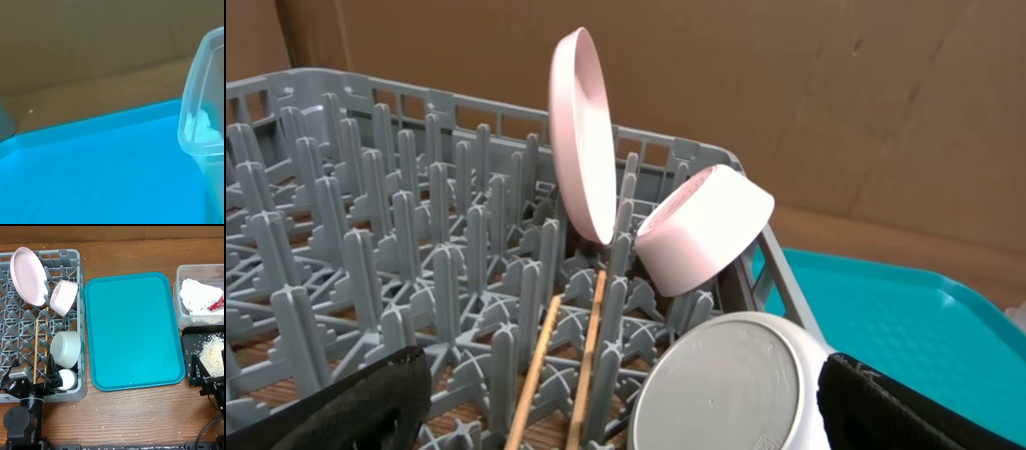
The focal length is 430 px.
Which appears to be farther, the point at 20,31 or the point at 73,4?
the point at 20,31

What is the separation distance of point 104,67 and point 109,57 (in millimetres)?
20

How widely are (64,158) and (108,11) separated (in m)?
0.24

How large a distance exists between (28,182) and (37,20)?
0.28m

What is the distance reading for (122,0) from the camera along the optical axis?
61.6cm

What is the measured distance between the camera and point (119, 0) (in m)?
0.62

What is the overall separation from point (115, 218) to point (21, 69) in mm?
413

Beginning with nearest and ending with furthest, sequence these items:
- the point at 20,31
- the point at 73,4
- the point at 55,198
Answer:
1. the point at 55,198
2. the point at 73,4
3. the point at 20,31

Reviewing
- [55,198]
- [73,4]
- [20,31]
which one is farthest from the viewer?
[20,31]

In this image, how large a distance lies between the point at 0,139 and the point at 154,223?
12.33 inches

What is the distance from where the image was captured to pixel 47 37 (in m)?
0.69

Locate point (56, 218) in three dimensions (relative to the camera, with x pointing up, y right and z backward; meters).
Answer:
(-0.101, -0.052, -0.425)

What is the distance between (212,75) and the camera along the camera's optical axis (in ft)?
1.24

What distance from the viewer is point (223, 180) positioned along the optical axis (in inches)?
10.97

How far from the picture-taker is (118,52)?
0.67m

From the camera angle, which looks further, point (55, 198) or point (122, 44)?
point (122, 44)

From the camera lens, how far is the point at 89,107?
614 millimetres

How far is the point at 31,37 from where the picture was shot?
0.70 metres

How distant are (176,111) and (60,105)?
0.22m

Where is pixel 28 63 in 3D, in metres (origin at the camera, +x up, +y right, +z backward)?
(0.082, -0.138, -0.728)

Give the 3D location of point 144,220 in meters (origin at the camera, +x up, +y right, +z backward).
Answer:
(-0.092, 0.029, -0.376)

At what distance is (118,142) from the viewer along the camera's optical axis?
499 mm
